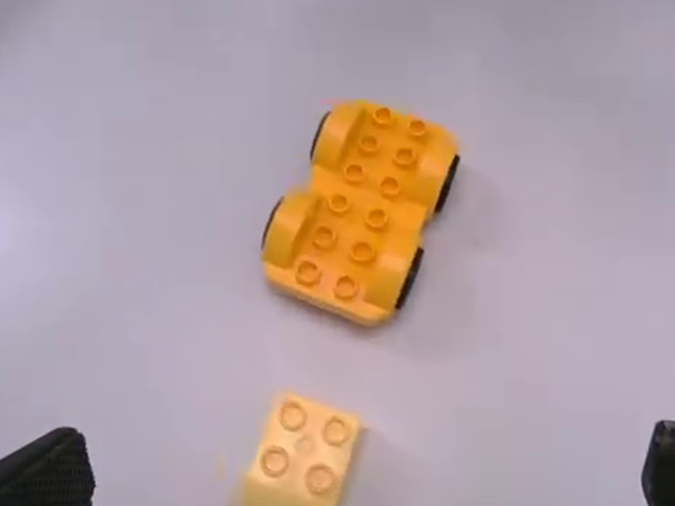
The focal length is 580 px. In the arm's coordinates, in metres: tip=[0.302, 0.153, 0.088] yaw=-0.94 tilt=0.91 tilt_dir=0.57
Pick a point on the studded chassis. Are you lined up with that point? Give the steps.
Studded chassis: pixel (361, 211)
Going straight down, the gripper lands at: (343, 492)
Gap right in the picture ≈ 0.006 m
Gap up in the picture ≈ 0.105 m
Picture right, in the arm's axes = (cos(yaw), sin(yaw)) = (cos(-0.94), sin(-0.94)) = (0.590, -0.808)
Picture up, in the arm's axes = (-sin(yaw), cos(yaw)) = (0.808, 0.590)
Move = gap right * picture right + gap up * picture up = 0.006 * (0.590, -0.808) + 0.105 * (0.808, 0.590) = (0.088, 0.057) m
New position = tip + move = (0.302, 0.153) + (0.088, 0.057) = (0.390, 0.210) m
Distance to move = sqrt(0.088^2 + 0.057^2) = 0.105 m
Lined up (within 0.02 m)? 0.105 >= 0.02, so no
